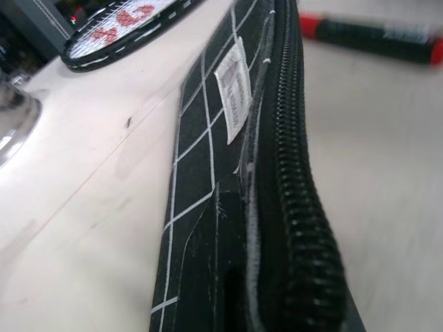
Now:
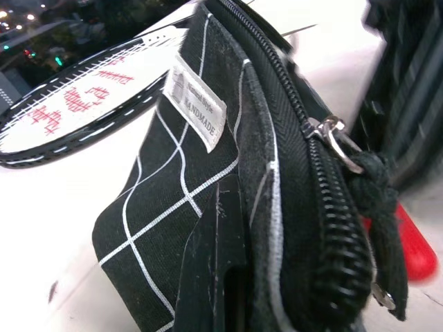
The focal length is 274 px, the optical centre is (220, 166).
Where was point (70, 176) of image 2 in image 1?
[130, 66]
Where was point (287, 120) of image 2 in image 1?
moved
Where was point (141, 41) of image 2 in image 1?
out of view
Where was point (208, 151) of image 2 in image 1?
moved
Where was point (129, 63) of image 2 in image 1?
out of view
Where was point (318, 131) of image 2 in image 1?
moved
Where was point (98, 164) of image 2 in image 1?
[151, 55]
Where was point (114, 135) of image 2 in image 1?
[161, 36]
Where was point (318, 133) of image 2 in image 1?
moved
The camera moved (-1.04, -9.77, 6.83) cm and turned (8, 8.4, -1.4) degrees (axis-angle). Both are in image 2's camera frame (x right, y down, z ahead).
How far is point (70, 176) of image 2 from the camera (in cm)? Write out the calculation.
In image 1: (130, 66)
Lens distortion: small
With the camera's turn undone = (130, 66) rotated by (-8, -8.4, 1.4) degrees = (90, 100)
Parallax in y = 100 - 176 = -76 px
Pixels from centre = 100 - 166 = -66 px
Depth = (focal length * move down - pixels from centre * move ahead) / parallax = (274 * (-9.77) - (-66) * 6.83) / (-76) = (-2676.98 - (-450.78)) / (-76) = -2226.2 / (-76) = 29.3 cm
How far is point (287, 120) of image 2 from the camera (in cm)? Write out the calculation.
In image 1: it moved, so can't triangulate
Depth by eye ≈ 7.0 cm
